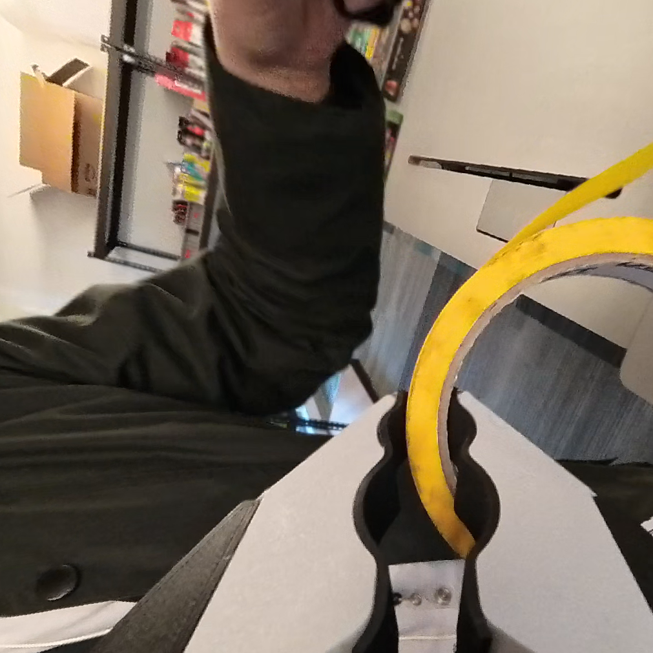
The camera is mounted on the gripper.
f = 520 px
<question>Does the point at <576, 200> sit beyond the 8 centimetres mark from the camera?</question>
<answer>Yes</answer>
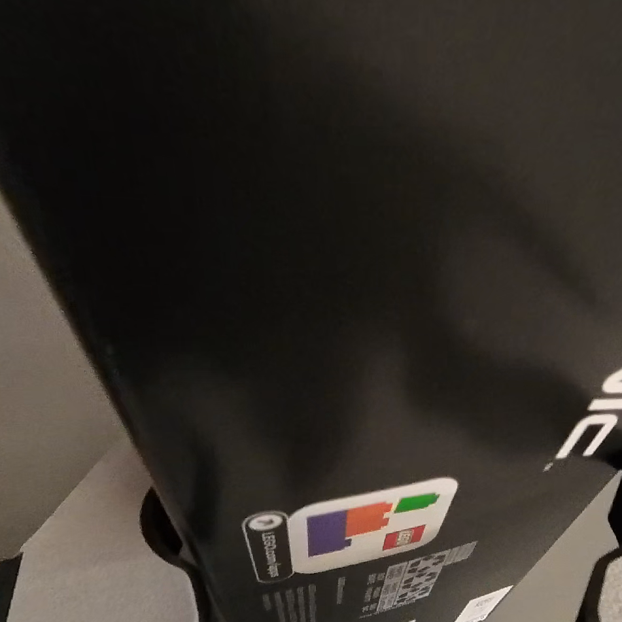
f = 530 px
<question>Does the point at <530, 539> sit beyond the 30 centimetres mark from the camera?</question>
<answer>No</answer>
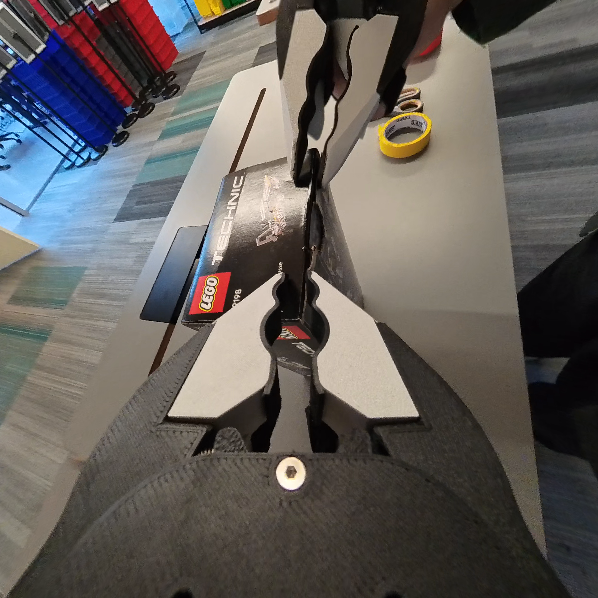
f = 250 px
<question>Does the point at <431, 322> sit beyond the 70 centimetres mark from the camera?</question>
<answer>No</answer>
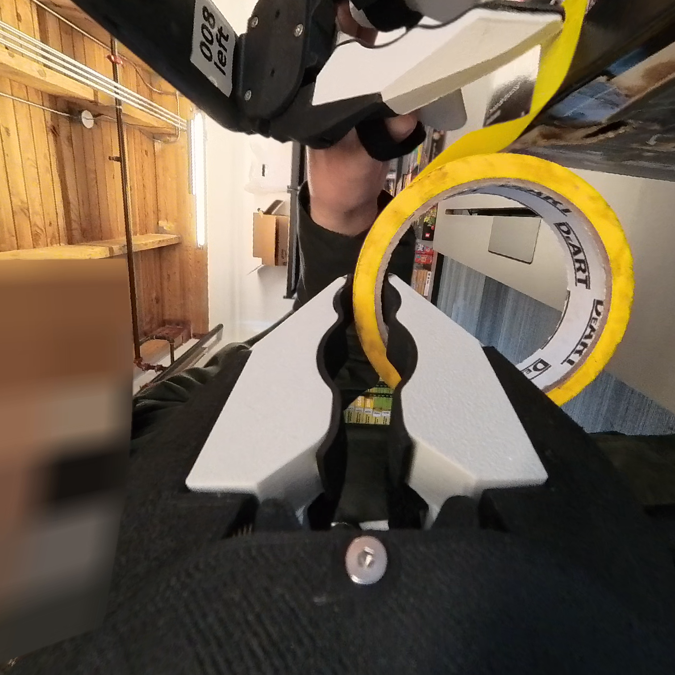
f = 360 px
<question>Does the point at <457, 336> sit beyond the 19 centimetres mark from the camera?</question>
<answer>No</answer>
